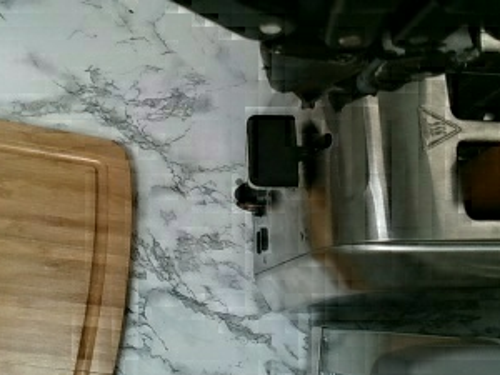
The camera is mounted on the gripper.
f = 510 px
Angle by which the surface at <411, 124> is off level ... 17°
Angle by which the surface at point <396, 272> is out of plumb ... 42°
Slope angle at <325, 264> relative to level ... 68°
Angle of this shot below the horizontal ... 72°
